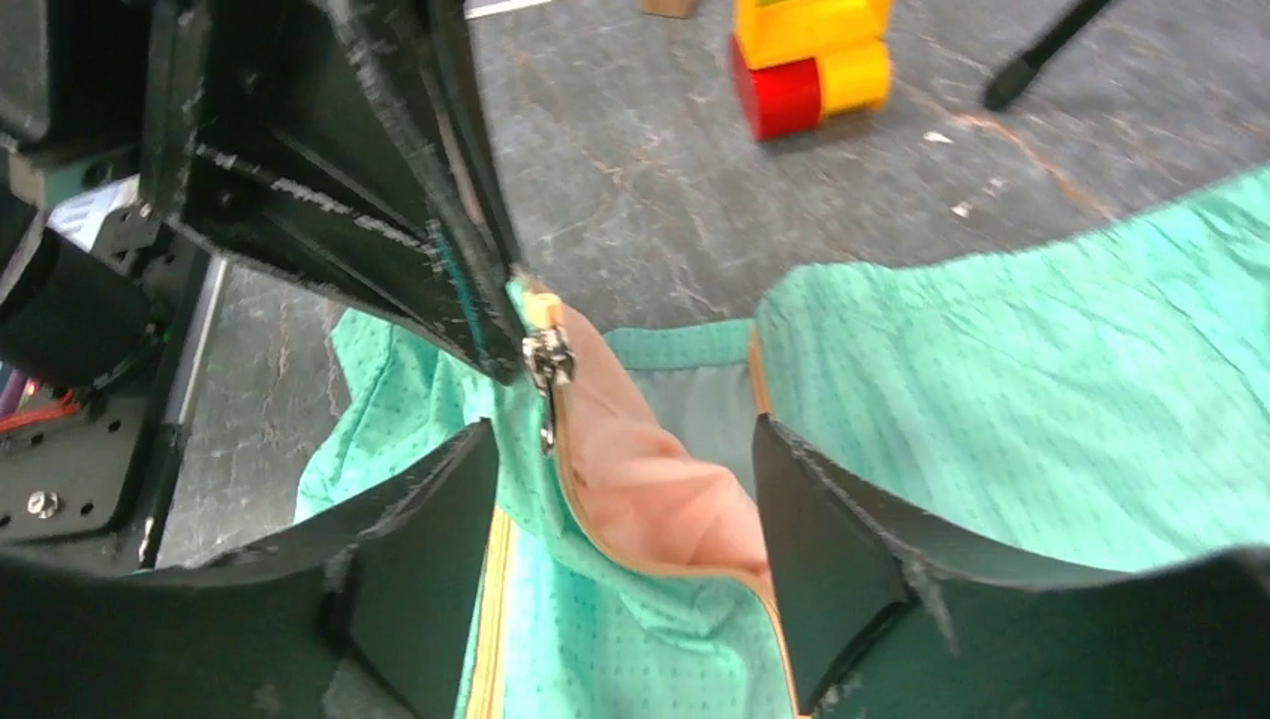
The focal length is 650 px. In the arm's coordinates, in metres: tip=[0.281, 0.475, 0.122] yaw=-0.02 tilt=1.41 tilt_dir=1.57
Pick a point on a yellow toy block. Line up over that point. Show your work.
Yellow toy block: at (791, 30)
Going straight down, the gripper lands at: (645, 498)
Gap right in the picture ≈ 0.071 m
Gap up in the picture ≈ 0.222 m
Picture right, in the arm's axes = (cos(yaw), sin(yaw)) = (cos(-0.02), sin(-0.02)) = (1.000, -0.020)
Picture up, in the arm's axes = (-sin(yaw), cos(yaw)) = (0.020, 1.000)
Move = gap right × picture right + gap up × picture up = 0.071 × (1.000, -0.020) + 0.222 × (0.020, 1.000) = (0.075, 0.221) m
Goal = tip + move = (0.281, 0.475) + (0.075, 0.221) = (0.356, 0.696) m
Distance to move = √(0.075² + 0.221²) = 0.233 m
Already lined up (within 0.02 m)? 0.233 ≥ 0.02, so no
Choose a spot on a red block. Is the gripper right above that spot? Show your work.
Red block: at (778, 90)
Going straight down, the gripper lands at: (645, 498)
Gap right in the picture ≈ 0.064 m
Gap up in the picture ≈ 0.204 m
Picture right, in the arm's axes = (cos(yaw), sin(yaw)) = (cos(-0.02), sin(-0.02)) = (1.000, -0.020)
Picture up, in the arm's axes = (-sin(yaw), cos(yaw)) = (0.020, 1.000)
Move = gap right × picture right + gap up × picture up = 0.064 × (1.000, -0.020) + 0.204 × (0.020, 1.000) = (0.068, 0.203) m
Goal = tip + move = (0.281, 0.475) + (0.068, 0.203) = (0.349, 0.678) m
Distance to move = √(0.068² + 0.203²) = 0.214 m
Lined up (within 0.02 m)? 0.214 ≥ 0.02, so no
